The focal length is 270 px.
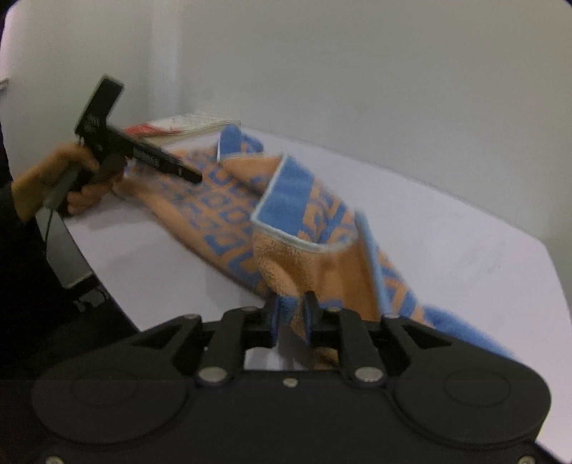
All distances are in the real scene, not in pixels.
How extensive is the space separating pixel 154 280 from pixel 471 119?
495 mm

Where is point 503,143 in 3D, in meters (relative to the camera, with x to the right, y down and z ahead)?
(0.354, -0.166, 0.312)

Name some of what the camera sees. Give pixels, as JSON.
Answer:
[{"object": "towel", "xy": [322, 264]}]

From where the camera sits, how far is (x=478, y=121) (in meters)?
0.323

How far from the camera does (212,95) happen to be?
0.581 metres

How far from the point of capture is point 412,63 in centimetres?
34.0

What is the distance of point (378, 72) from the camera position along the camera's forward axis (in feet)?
1.243

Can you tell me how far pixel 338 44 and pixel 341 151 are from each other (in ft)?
0.718

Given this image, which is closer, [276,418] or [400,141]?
[276,418]

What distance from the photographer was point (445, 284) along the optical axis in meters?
0.247

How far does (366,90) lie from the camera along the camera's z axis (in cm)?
40.6

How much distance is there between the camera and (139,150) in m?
0.251

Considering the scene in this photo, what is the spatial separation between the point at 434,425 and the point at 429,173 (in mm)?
461

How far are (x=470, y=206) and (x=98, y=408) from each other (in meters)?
0.516

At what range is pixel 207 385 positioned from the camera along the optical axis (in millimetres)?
51

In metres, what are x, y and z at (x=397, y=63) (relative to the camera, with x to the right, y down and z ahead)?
(0.183, -0.310, 0.354)

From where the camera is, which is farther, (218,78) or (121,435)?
(218,78)

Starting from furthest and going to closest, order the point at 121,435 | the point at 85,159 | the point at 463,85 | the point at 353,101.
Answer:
the point at 353,101
the point at 463,85
the point at 85,159
the point at 121,435
